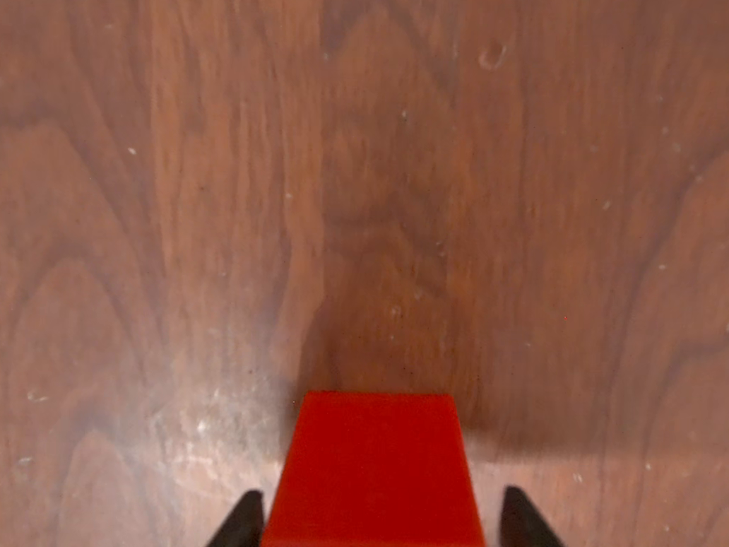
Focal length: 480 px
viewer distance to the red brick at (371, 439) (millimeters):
91
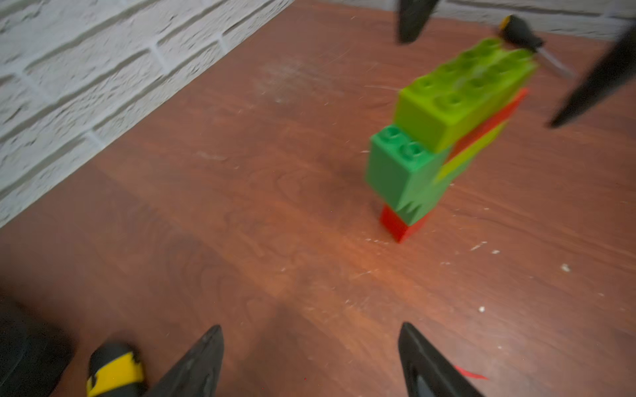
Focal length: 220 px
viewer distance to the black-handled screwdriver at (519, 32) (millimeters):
377
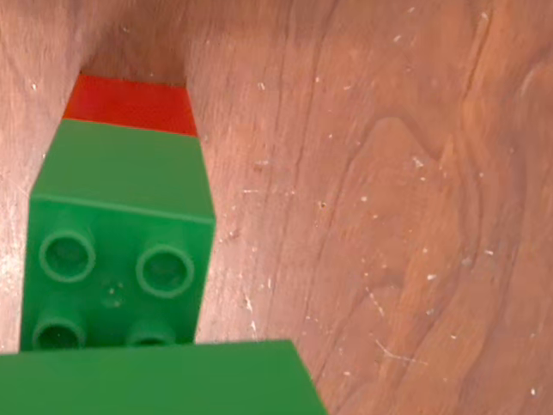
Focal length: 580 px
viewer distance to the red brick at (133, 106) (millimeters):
141
